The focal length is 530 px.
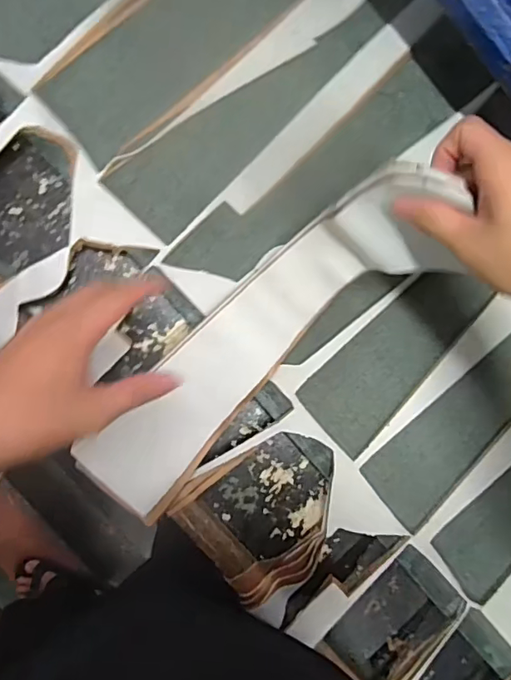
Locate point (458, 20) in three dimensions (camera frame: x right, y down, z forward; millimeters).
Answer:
(168, -263, 432)

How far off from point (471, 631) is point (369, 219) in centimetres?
44.9

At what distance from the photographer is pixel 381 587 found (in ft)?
1.839

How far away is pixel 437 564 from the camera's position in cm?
53.6

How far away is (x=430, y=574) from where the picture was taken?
0.541 meters

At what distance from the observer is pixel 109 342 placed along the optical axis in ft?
1.624

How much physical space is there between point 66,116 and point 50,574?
1.165 m

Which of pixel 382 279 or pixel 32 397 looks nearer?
pixel 32 397

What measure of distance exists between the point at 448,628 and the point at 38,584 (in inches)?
42.93

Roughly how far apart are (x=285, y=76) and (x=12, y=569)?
52.03 inches

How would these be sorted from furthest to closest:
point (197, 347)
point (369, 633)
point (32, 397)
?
point (369, 633), point (197, 347), point (32, 397)

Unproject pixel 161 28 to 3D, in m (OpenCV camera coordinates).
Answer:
(-0.090, -0.300, 0.505)

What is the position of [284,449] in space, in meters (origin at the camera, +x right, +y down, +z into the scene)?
(0.030, 0.113, 0.544)

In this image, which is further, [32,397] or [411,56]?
[411,56]

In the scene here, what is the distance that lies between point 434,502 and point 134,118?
485 mm

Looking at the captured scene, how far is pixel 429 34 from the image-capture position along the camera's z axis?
52.7 centimetres

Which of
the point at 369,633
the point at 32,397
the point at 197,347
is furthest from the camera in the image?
the point at 369,633

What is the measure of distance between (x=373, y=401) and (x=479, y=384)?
0.371ft

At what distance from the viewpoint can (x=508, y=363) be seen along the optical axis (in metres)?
0.538

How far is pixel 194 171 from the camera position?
0.511 metres

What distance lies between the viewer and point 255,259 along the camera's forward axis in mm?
518

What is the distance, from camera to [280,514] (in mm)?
545

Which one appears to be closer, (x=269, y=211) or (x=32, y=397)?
(x=32, y=397)
